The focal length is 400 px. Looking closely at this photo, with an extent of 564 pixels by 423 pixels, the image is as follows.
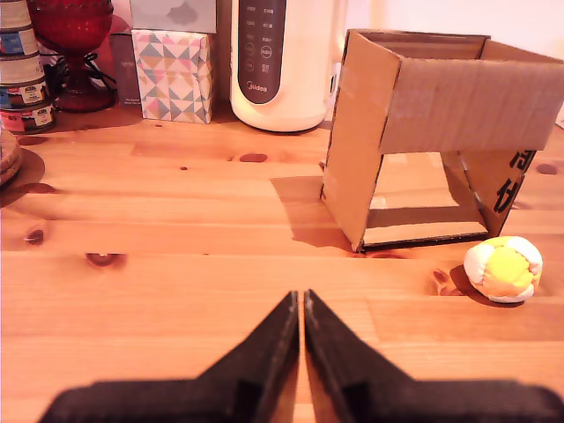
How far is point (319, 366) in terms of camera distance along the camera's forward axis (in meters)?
0.091

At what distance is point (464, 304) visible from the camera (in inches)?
12.86

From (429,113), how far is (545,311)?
18.9 centimetres

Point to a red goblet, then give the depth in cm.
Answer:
(73, 36), 51.8 cm

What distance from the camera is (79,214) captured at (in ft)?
1.290

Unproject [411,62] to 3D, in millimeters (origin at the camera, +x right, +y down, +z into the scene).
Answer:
(87, -105, 273)

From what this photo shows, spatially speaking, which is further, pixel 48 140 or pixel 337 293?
pixel 48 140

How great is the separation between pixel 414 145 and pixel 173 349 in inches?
9.26

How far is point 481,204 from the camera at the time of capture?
0.406 metres

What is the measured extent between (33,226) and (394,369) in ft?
1.282

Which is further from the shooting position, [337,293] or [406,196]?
[406,196]

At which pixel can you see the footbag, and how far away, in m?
(502, 269), 0.315 m

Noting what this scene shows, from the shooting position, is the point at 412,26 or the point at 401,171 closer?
the point at 401,171

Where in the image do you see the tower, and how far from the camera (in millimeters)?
(441,115), 303 millimeters

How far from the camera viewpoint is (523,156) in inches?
13.80

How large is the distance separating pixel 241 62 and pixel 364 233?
30.6 cm

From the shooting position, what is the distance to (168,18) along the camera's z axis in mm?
519

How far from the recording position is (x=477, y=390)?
54 mm

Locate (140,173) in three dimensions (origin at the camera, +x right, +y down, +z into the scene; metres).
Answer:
(-0.170, -0.049, 0.470)

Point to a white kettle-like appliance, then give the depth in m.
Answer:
(282, 62), 0.516 m

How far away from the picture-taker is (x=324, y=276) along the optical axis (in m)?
0.344
